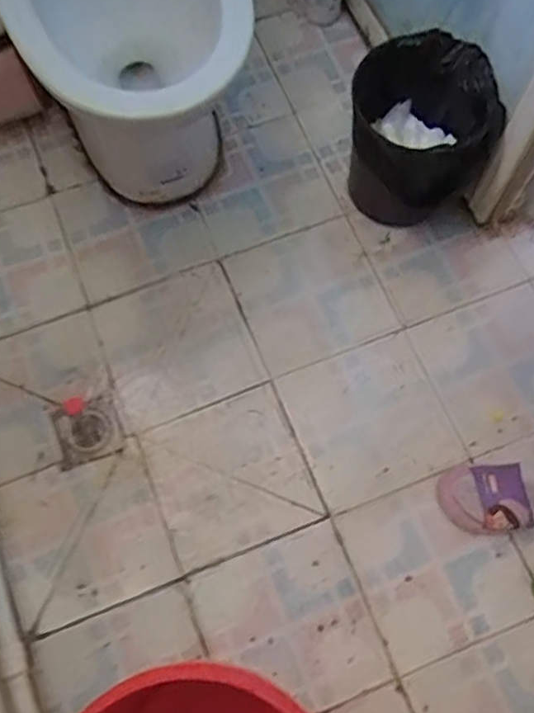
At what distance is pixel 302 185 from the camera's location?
48.06 inches

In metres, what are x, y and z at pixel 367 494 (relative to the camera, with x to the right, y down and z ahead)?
(0.157, 0.215, 1.021)

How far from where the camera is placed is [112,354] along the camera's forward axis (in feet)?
3.644

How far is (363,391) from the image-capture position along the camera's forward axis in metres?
1.083

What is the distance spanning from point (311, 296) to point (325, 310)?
3.6cm

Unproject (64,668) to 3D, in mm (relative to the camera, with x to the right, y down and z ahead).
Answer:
(-289, 446, 935)

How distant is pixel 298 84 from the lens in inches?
51.27

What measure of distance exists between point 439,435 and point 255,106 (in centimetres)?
71.0

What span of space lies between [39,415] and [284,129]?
0.696 metres

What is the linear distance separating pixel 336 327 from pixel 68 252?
0.491 m

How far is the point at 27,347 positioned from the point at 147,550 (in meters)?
0.404

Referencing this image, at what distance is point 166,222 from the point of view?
1176 mm

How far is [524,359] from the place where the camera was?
3.591 feet

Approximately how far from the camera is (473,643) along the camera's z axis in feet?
3.087

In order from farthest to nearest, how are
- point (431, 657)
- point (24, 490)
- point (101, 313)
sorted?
point (101, 313) → point (24, 490) → point (431, 657)

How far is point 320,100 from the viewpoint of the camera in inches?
50.69

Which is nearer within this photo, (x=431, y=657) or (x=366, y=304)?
(x=431, y=657)

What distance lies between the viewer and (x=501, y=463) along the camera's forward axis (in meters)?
1.037

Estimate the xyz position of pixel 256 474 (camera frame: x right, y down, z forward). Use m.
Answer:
(-0.017, 0.186, 1.036)

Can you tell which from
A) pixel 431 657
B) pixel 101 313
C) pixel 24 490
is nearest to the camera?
pixel 431 657

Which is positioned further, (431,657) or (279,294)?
(279,294)

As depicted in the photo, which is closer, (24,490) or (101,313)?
(24,490)

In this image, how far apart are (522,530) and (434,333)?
0.342 m
